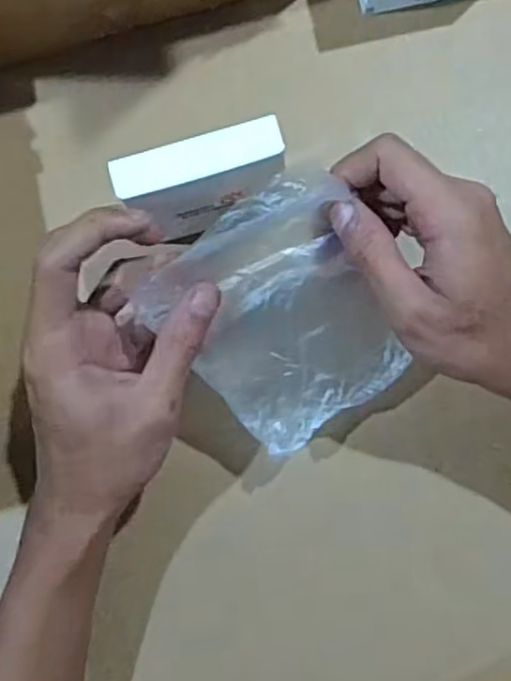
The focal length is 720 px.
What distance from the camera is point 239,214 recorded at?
1.077ft

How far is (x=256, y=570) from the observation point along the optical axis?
1.330ft

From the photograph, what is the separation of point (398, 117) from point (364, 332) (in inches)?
6.05

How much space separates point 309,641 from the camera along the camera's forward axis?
15.66 inches

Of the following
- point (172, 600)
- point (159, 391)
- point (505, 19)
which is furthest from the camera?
point (505, 19)

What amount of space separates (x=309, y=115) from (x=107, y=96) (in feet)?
0.42

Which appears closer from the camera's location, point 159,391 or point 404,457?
point 159,391

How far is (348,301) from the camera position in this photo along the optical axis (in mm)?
370

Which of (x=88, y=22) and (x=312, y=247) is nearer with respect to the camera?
(x=312, y=247)

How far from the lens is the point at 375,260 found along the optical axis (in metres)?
0.31

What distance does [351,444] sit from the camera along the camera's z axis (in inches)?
16.00

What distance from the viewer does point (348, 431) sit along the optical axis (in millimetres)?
407

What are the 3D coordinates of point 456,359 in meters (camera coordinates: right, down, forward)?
(0.088, 0.008, 0.316)

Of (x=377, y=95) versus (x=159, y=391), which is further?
(x=377, y=95)

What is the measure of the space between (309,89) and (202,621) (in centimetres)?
31.4

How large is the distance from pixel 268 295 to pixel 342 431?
10.4cm

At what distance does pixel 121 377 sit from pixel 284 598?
0.527 feet

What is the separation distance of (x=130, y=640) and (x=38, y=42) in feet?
1.13

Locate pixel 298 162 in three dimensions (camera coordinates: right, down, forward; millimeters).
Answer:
(26, -107, 422)

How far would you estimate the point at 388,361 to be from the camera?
376 millimetres

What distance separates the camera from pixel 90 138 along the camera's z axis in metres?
0.44

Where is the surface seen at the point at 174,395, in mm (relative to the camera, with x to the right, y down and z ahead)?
(-36, 24, 329)

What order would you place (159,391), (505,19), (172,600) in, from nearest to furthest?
1. (159,391)
2. (172,600)
3. (505,19)
